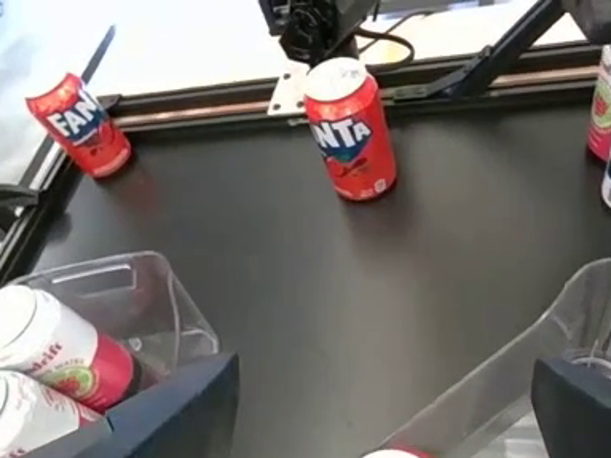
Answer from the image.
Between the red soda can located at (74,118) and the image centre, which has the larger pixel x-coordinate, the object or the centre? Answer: The centre.
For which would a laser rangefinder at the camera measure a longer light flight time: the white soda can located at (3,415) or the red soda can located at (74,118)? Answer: The red soda can.
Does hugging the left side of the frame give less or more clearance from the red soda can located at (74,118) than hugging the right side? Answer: Less.
